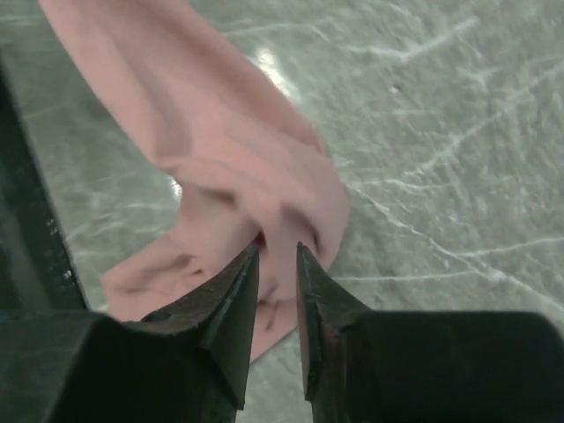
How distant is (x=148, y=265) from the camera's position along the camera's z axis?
37.9 centimetres

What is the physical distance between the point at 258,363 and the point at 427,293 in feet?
0.652

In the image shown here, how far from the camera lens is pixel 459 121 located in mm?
384

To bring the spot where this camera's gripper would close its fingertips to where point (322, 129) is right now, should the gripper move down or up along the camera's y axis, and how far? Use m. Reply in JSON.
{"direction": "up", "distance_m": 0.109}

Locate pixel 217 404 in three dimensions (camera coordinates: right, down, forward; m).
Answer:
(-0.017, 0.047, 0.082)

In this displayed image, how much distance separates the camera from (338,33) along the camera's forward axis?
0.396 metres

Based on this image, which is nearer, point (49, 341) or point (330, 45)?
point (49, 341)

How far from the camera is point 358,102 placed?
1.280 ft

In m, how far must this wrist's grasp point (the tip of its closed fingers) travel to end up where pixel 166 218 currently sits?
0.275

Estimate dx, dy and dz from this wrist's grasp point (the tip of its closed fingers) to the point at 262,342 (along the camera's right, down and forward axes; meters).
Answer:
(-0.024, 0.126, 0.227)

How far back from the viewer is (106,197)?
1.294 ft

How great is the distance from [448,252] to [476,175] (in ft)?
0.297

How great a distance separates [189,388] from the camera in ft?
0.210

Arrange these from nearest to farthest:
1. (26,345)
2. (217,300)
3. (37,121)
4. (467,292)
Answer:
(26,345) < (217,300) < (467,292) < (37,121)

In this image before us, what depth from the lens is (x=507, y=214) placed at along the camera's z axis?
376 mm

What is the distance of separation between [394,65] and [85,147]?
368 mm

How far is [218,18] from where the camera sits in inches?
15.86

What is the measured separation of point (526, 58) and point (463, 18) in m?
0.083

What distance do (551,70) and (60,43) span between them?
0.569 meters

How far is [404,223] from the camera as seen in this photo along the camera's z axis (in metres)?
0.379

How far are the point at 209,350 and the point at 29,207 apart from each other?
42.9 cm

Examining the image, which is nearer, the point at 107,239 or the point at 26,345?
the point at 26,345

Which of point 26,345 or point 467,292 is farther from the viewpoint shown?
point 467,292

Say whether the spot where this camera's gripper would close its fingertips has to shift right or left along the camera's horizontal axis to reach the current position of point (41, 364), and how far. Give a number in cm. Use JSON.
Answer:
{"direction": "left", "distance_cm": 1.7}

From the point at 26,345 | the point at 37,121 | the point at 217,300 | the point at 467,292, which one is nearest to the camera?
the point at 26,345

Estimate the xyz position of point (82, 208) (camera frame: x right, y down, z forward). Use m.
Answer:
(-0.237, -0.002, 0.395)

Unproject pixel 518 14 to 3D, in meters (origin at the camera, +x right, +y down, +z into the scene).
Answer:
(0.261, -0.222, 0.390)
